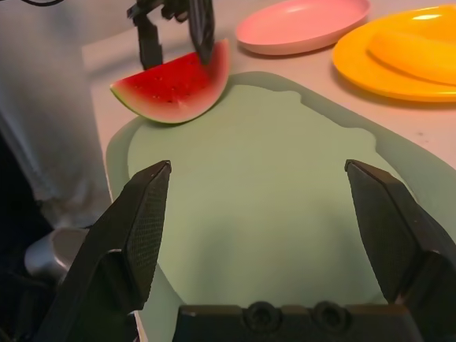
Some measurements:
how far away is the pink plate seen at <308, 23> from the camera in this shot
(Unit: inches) 17.3 in
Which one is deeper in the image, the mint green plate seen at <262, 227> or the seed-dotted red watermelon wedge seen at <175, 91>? the seed-dotted red watermelon wedge
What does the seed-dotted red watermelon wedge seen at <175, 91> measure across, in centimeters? 6.3 cm
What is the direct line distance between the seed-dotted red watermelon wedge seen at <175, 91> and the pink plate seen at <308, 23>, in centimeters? 23.8 cm
